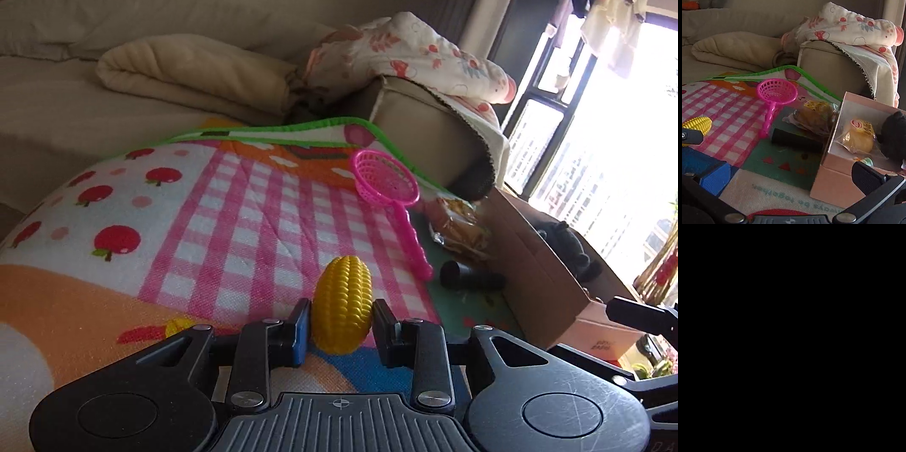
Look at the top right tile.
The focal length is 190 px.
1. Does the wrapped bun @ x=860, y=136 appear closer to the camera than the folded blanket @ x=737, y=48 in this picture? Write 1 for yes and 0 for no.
1
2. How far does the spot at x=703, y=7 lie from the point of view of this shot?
124.9 centimeters
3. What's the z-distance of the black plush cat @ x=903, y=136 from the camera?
25.4 centimeters
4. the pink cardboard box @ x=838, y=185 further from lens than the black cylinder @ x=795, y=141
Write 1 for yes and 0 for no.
0
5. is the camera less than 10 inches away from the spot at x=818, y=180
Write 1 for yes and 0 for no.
1
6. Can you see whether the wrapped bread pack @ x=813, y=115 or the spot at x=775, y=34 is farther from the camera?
the spot at x=775, y=34
